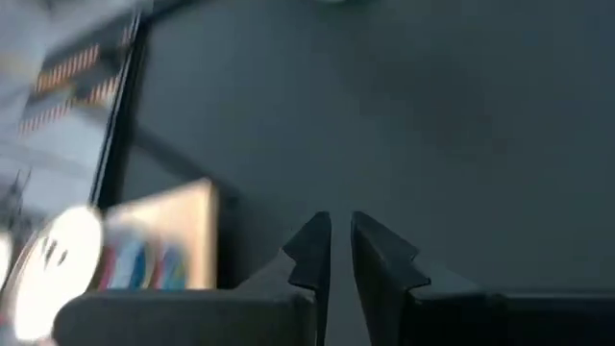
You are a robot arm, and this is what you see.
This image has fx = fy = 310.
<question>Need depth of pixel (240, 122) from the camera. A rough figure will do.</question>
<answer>Approx. 38 cm.</answer>
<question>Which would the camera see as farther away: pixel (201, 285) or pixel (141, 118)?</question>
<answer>Pixel (141, 118).</answer>
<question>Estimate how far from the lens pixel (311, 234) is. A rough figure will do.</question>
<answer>Approx. 9 cm.</answer>
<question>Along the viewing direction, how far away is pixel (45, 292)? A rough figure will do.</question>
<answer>Approx. 20 cm.</answer>
